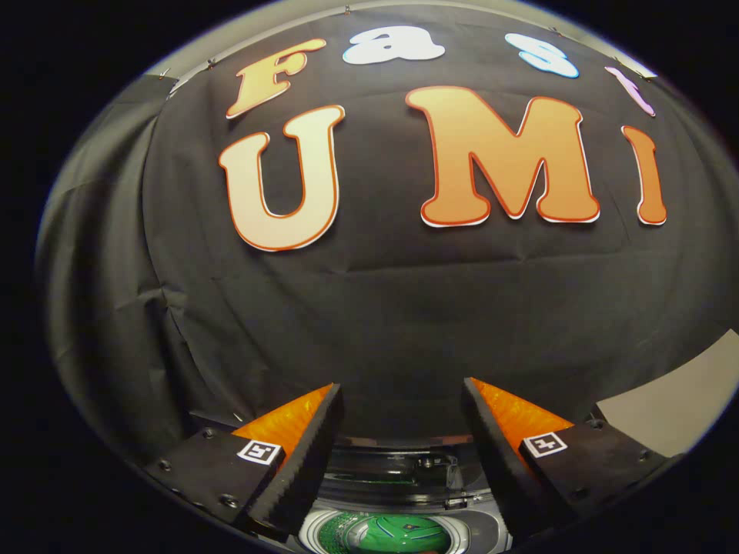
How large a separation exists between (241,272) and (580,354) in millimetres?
872

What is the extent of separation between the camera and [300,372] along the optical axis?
62.6 centimetres

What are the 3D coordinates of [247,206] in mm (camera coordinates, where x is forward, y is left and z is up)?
(505, 280, 183)

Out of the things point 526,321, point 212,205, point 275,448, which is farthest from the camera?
point 212,205

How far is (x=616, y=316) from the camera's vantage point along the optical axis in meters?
0.379

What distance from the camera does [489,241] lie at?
414 millimetres

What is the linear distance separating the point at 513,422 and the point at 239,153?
0.681 m

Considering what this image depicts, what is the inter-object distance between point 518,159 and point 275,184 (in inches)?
18.88

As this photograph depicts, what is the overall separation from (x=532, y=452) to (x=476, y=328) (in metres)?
0.453

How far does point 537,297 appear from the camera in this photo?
42.0 cm

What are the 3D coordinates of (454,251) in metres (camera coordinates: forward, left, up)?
(0.435, -0.152, 0.053)

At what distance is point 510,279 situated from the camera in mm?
424

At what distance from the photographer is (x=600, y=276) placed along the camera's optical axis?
0.371m

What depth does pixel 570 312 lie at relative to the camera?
40.9 centimetres

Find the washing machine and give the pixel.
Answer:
(401, 515)

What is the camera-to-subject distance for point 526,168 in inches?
13.85

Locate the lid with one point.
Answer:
(393, 469)

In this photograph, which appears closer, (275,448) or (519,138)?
(275,448)
